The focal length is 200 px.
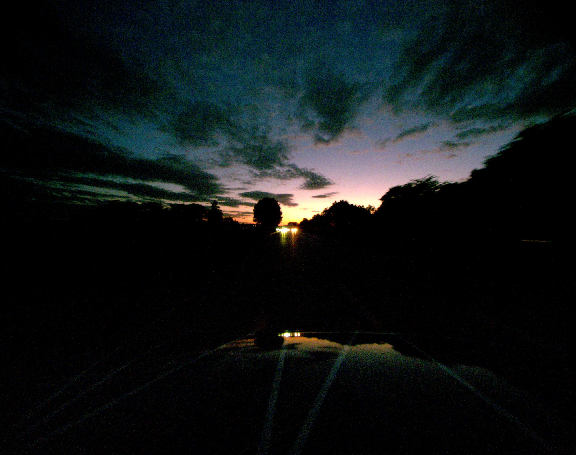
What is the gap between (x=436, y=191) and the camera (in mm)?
31654

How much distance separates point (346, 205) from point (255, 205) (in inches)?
1290

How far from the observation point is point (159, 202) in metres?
68.1

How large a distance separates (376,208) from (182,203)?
71.2 metres

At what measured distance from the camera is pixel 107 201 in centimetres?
6116

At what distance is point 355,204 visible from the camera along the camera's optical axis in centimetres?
6385

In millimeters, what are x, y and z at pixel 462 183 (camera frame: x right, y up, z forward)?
(34520, 9165, 40319)

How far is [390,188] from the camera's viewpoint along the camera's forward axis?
41.0 m

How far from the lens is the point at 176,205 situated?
6822 cm

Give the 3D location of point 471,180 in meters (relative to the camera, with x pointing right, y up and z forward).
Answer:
(34.64, 9.43, 38.50)

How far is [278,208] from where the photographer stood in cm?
7106

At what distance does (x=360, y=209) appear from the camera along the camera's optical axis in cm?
5838

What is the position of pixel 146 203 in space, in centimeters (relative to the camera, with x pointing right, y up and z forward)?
(-4558, 851, 6455)

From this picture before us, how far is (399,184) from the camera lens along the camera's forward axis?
36159 millimetres

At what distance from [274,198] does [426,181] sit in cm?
4861
